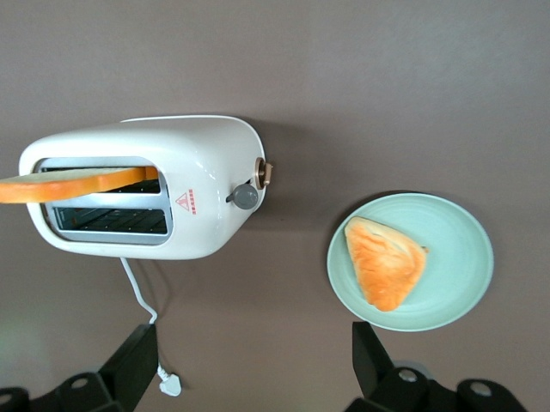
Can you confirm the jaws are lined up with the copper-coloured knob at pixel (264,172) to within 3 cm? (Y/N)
N
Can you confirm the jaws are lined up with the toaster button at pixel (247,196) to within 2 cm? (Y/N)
N
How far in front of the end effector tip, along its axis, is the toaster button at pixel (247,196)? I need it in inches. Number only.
6.2
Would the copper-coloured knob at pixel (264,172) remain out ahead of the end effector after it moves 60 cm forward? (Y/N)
N
